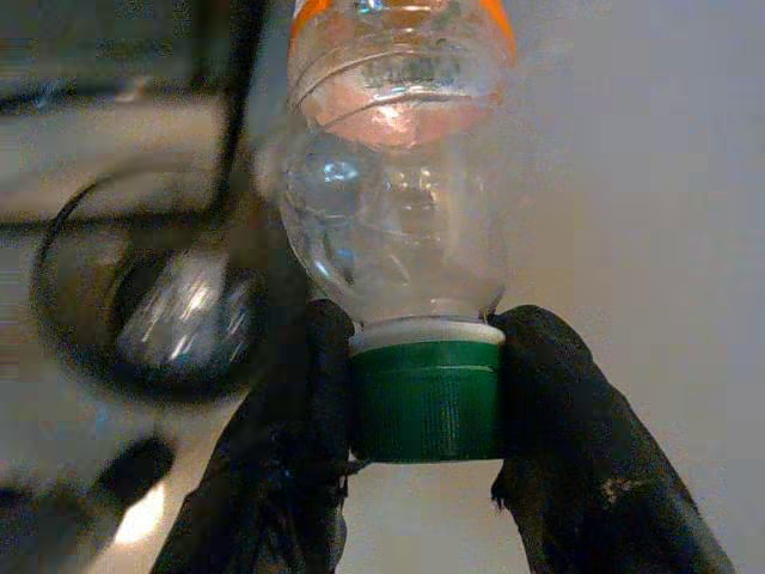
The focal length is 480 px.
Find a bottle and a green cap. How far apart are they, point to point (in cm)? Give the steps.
Bottle: pixel (395, 176), depth ≈ 9.6 cm
Green cap: pixel (426, 395), depth ≈ 7.5 cm
Gap across the image ≈ 3.9 cm
Depth gap = 9.6 − 7.5 = 2.1 cm
Distance = √(gap across the image² + depth gap²) = √(3.9² + 2.1²) = 4.4 cm
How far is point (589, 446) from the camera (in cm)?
6.2
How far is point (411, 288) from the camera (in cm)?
8.7
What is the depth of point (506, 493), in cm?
8.0
